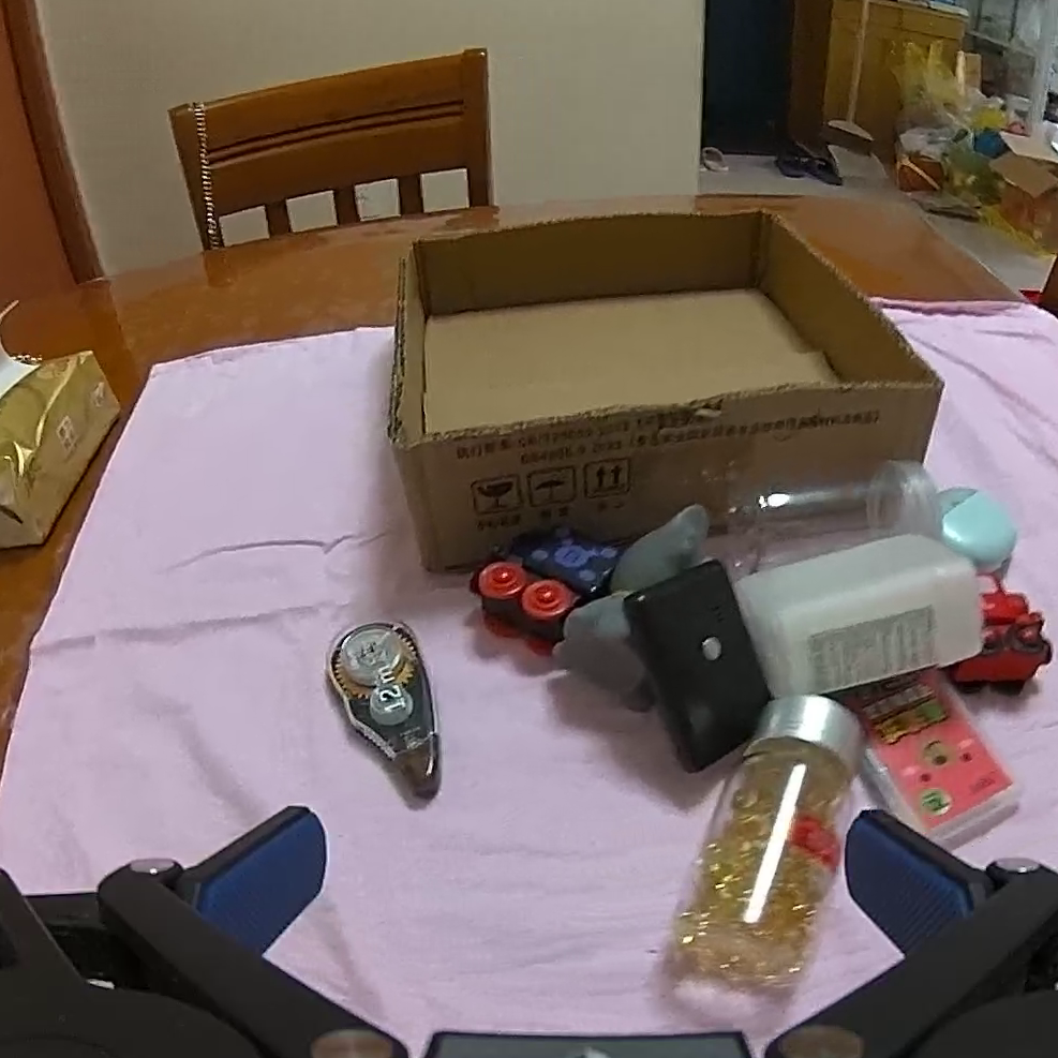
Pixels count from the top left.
In the camera image, is it false that the gold tissue pack at (13, 453) isn't on the correction tape at (385, 705)'s right?
No.

Going left to right through the image, is the gold tissue pack at (13, 453) the first of the gold tissue pack at (13, 453) and the correction tape at (385, 705) you would count?
Yes.

Assuming x increases rightward, does the pink cloth at (190, 721) have a larger x-coordinate than the image's centre pixel?
No.

